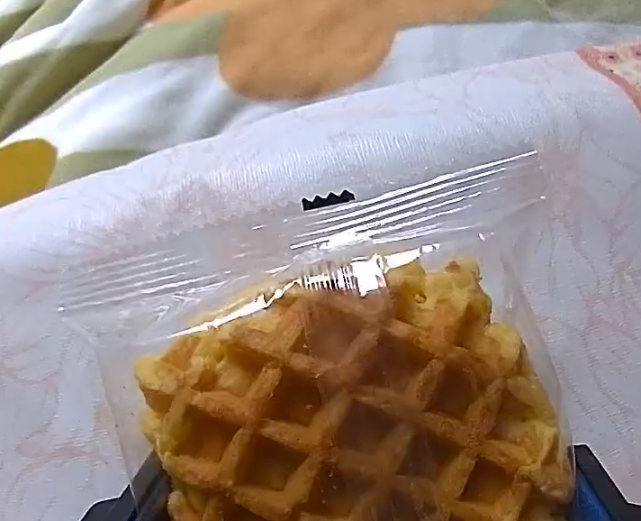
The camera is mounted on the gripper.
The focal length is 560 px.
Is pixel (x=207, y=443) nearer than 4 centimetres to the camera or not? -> no
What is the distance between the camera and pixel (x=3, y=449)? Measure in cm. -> 12.5 centimetres
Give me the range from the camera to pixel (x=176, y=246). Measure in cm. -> 14.1 centimetres
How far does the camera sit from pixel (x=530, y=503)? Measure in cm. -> 9.0 centimetres
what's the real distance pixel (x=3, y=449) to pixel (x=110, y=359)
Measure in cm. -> 4.2 centimetres
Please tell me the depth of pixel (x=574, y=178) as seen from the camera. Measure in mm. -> 143 millimetres
